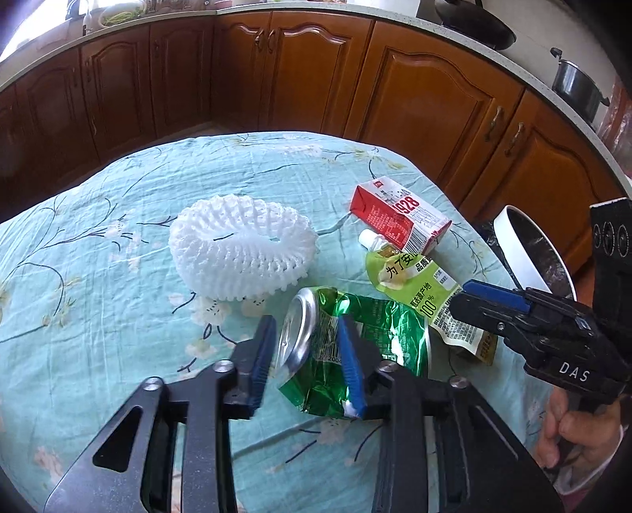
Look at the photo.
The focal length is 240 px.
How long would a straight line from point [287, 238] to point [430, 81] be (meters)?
0.659 meters

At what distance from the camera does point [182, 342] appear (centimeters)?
13.0 centimeters

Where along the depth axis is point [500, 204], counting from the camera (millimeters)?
508 millimeters

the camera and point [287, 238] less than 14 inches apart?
Yes

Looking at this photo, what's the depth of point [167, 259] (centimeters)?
16.2 centimeters

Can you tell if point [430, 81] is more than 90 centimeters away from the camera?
No

